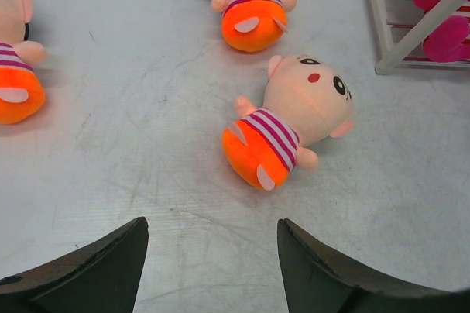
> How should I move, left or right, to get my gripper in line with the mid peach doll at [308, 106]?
Right for the mid peach doll at [308, 106].
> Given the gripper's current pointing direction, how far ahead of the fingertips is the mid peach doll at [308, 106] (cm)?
Roughly 19.3 cm ahead of the tips.
